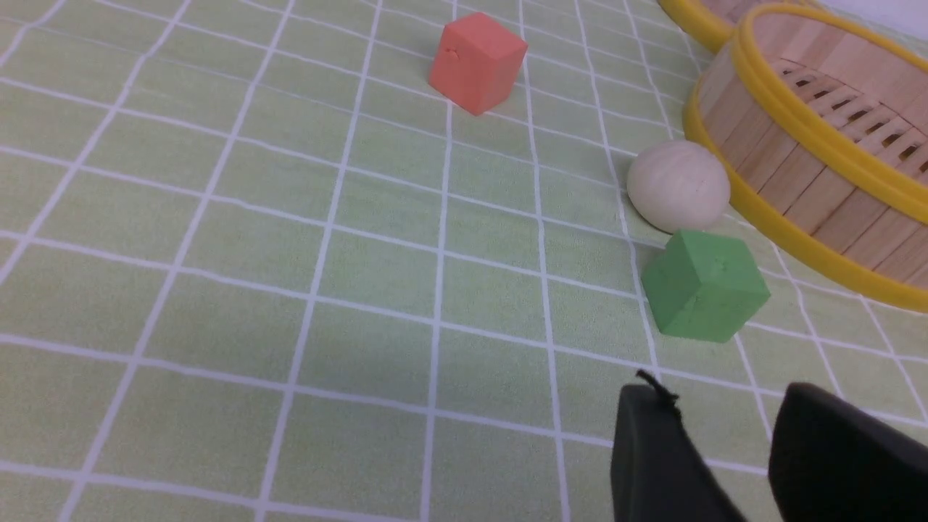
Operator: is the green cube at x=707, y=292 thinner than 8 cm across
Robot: Yes.
